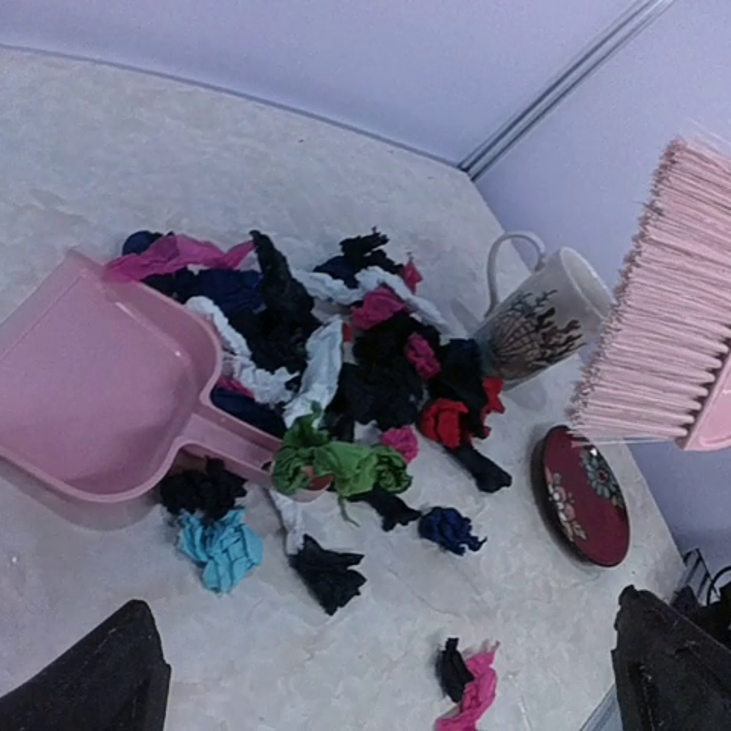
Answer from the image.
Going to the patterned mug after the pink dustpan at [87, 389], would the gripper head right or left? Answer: right
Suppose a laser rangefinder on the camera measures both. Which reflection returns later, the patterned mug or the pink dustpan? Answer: the patterned mug
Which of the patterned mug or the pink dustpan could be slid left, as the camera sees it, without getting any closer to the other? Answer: the pink dustpan
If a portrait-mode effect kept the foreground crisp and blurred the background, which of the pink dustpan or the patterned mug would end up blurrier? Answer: the patterned mug
